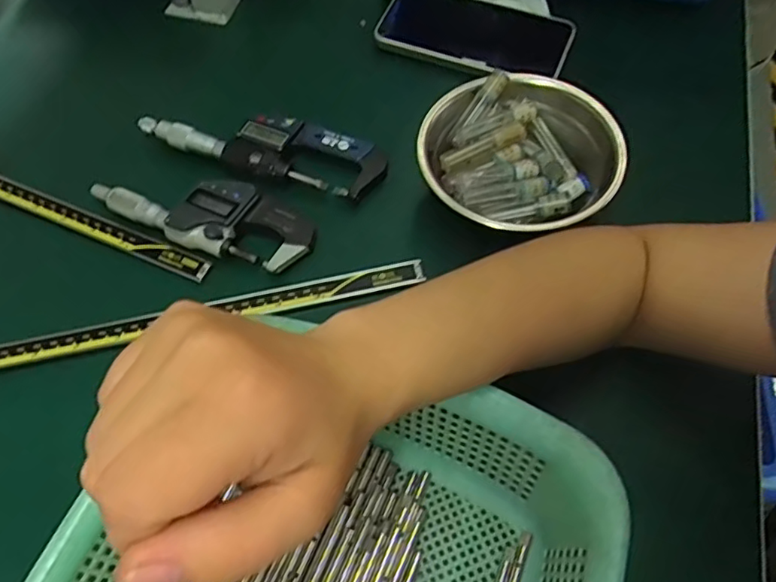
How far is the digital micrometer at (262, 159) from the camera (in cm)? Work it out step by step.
Edge pixels: (142, 117), (384, 178)
Real size ≈ 18.1 cm
Size in the image = √((384 − 142)² + (178 − 117)²) = 250 px
Focal length ≈ 600 px
Distance = focal length × real size / size in the image = 600 × 18.1 / 250 = 43.4 cm
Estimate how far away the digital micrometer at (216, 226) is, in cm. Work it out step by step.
Edge pixels: (91, 186), (311, 249)
Real size ≈ 15.5 cm
Size in the image = √((311 − 91)² + (249 − 186)²) = 229 px
Distance = focal length × real size / size in the image = 600 × 15.5 / 229 = 40.6 cm
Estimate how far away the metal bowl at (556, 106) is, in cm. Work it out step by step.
Edge pixels: (415, 154), (628, 154)
Real size ≈ 14.2 cm
Size in the image = 628 − 415 = 213 px
Distance = focal length × real size / size in the image = 600 × 14.2 / 213 = 40.0 cm
